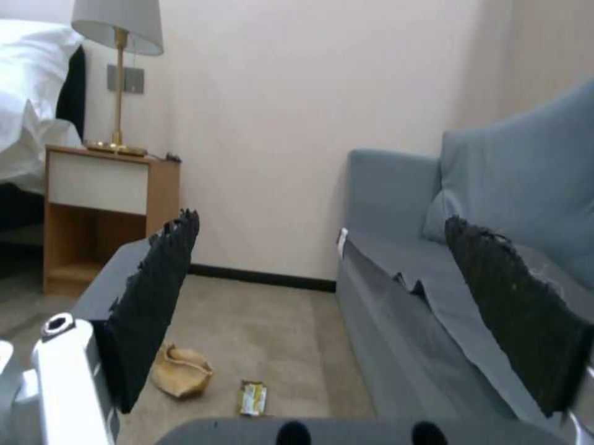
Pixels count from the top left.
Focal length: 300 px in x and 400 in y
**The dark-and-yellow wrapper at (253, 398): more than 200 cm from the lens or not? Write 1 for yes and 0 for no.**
0

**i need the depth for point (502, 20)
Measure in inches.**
59.7 in.

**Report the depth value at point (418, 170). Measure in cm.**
142.0 cm.

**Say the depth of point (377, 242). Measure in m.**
1.152 m.

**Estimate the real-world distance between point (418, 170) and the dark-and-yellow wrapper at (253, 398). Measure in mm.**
1074 mm.

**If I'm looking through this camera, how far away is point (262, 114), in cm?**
154.9 cm.

